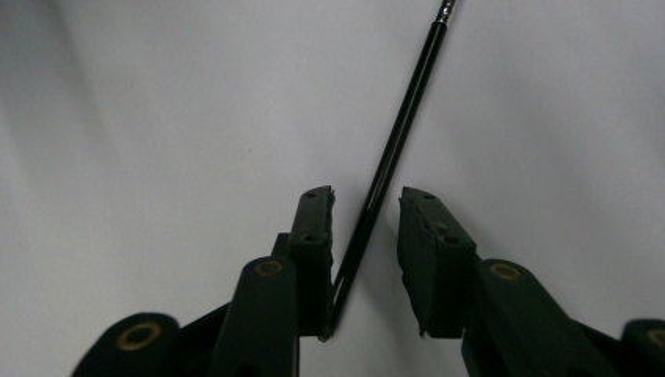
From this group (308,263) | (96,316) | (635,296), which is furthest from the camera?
(96,316)

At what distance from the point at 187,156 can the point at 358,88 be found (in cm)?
7.0

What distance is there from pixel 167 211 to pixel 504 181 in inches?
4.77

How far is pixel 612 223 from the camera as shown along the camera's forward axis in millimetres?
105

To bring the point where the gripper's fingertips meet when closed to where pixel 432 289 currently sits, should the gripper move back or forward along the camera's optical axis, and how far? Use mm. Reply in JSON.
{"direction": "back", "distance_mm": 40}

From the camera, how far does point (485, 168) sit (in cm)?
11.3

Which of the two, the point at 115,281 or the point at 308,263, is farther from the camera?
the point at 115,281

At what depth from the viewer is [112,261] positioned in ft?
0.428

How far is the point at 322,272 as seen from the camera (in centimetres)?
7.2

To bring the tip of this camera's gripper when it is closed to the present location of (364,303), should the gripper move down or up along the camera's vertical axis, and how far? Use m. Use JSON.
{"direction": "down", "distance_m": 0.030}

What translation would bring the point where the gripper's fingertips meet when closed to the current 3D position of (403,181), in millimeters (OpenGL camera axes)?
(16, 11, -4)

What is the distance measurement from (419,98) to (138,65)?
0.113 metres

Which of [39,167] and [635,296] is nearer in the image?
[635,296]

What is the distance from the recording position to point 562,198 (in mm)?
108

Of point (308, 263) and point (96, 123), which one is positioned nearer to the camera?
point (308, 263)

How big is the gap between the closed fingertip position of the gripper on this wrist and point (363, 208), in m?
0.006

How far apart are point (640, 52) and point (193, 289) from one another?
6.74 inches

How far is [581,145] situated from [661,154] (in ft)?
0.073

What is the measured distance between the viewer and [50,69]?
145 millimetres

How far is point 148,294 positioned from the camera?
0.127m

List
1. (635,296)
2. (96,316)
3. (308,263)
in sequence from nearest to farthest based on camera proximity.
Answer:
(308,263) < (635,296) < (96,316)

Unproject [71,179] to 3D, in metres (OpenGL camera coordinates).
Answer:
(-0.106, 0.004, -0.137)

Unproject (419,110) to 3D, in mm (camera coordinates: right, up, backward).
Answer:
(31, 27, -119)

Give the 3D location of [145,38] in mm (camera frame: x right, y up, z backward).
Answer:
(-77, 63, -140)

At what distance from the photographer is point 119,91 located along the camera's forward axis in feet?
0.455

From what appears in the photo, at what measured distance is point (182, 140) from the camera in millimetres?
132

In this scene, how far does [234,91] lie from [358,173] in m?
0.058
